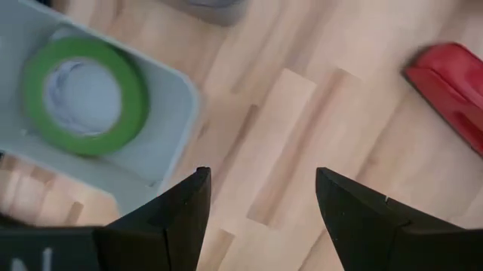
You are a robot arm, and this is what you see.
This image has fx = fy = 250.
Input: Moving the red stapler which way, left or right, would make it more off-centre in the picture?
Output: right
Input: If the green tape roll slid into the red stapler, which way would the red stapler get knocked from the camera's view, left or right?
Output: right
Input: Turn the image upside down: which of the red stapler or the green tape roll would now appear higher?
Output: the green tape roll
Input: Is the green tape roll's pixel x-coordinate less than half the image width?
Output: yes
